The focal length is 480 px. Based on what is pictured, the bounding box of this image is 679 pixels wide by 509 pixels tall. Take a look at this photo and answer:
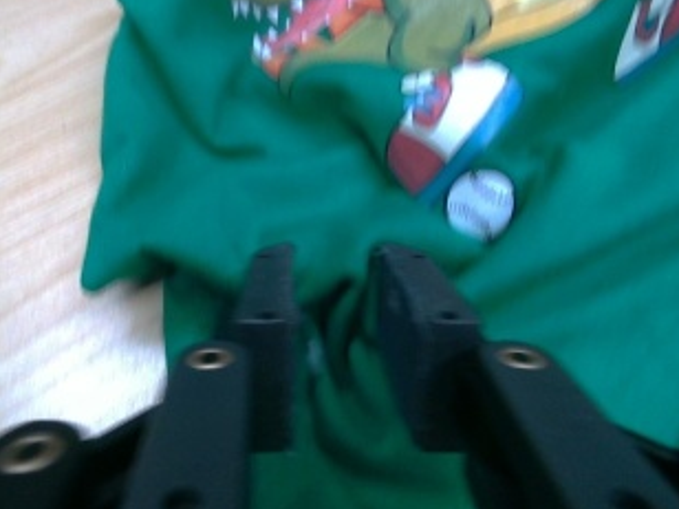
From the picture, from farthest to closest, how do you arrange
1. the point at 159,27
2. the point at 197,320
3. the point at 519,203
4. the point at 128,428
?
the point at 159,27 > the point at 519,203 > the point at 197,320 > the point at 128,428

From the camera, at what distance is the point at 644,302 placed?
0.341 feet

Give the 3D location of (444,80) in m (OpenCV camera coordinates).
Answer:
(0.029, -0.050, 0.140)

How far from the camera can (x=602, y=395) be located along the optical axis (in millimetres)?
95

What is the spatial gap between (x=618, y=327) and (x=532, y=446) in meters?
0.059

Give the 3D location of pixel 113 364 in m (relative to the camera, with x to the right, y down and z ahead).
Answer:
(-0.053, 0.026, 0.107)

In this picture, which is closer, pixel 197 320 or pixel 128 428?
pixel 128 428

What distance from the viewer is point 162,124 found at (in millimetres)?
135

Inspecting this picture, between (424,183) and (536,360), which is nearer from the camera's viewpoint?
(536,360)

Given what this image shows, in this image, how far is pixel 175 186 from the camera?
121 millimetres

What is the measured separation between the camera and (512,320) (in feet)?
0.333

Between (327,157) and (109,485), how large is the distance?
9.3cm

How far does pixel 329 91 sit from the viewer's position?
133mm

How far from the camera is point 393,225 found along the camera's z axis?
114 millimetres

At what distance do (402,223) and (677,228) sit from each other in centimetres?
6.0

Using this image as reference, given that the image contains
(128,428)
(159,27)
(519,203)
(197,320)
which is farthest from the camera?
(159,27)

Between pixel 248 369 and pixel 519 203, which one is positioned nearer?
pixel 248 369

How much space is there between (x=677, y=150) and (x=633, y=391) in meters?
0.065

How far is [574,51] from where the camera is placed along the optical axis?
0.143m

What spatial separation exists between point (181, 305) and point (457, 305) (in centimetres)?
5.6

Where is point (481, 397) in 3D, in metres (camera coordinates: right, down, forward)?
(0.019, 0.019, 0.067)

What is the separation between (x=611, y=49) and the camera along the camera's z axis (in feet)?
0.475

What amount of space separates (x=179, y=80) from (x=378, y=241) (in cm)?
8.2
